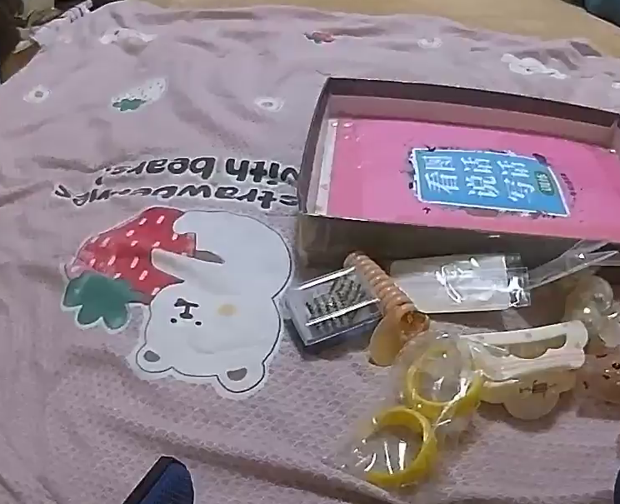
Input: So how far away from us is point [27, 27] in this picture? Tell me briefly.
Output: Close to 149.9 cm.
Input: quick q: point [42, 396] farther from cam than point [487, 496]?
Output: Yes.
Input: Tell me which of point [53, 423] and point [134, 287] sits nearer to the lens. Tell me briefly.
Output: That would be point [53, 423].
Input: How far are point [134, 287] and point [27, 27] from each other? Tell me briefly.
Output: I'd say 172.0 cm.
